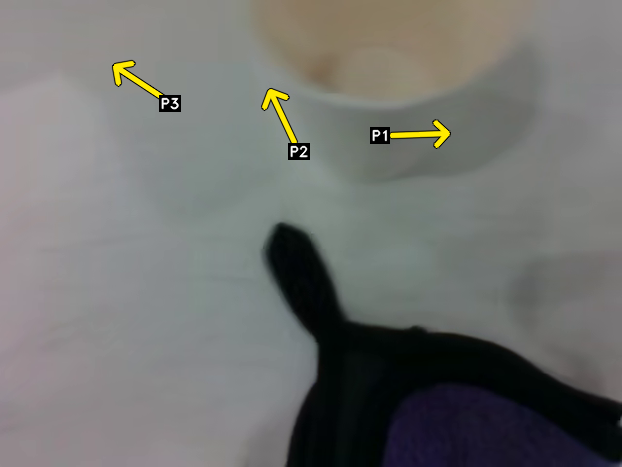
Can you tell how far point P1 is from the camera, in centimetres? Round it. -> 22 cm
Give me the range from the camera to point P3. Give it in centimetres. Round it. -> 23 cm
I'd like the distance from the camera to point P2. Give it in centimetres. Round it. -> 23 cm
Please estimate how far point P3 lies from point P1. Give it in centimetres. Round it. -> 13 cm
